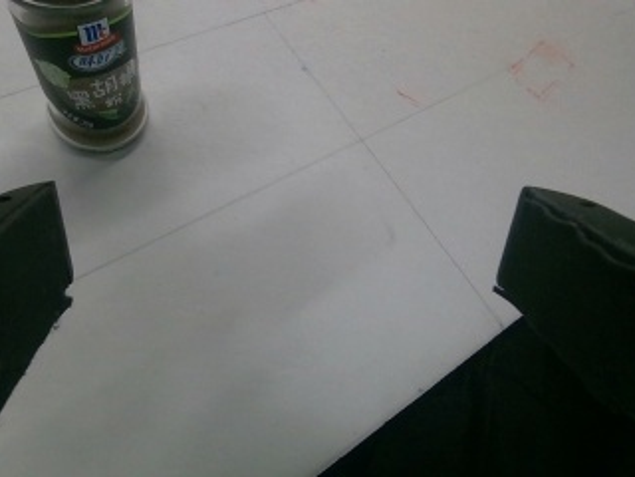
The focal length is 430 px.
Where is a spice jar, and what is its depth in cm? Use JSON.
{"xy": [84, 80], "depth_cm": 14.6}
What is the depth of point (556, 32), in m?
0.269
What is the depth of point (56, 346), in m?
0.155
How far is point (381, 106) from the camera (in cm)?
22.3
